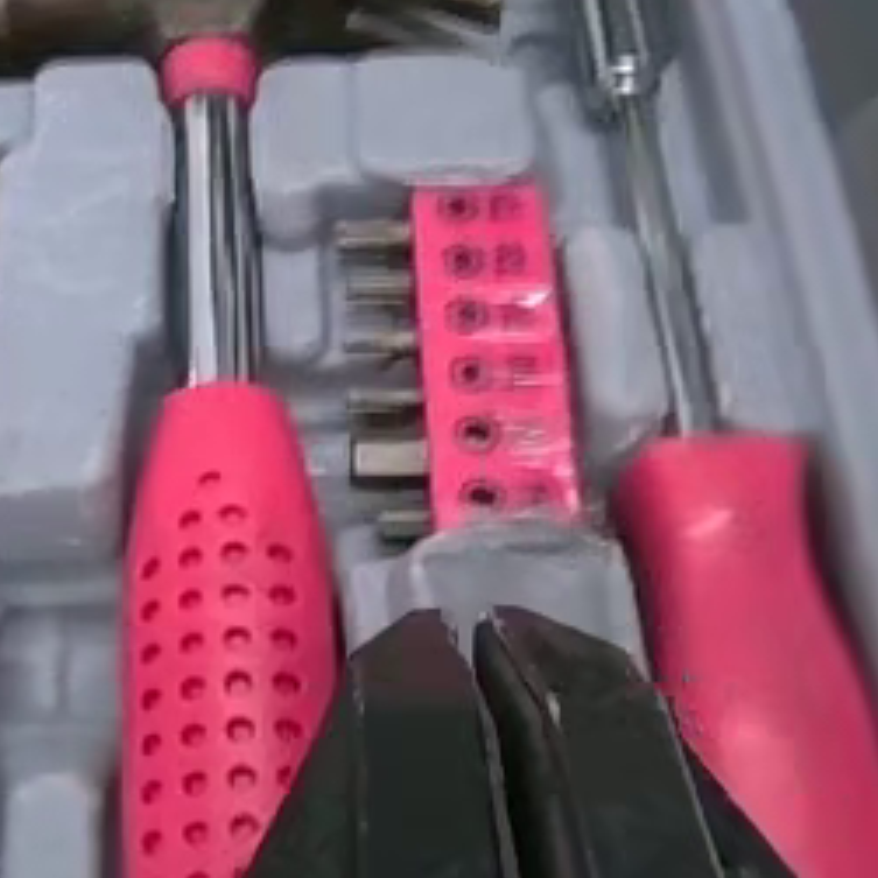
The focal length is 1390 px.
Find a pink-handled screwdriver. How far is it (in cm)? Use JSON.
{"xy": [760, 680], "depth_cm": 13.4}
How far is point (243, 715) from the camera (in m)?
0.128
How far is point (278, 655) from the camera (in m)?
0.132
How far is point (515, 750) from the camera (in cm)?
7.5
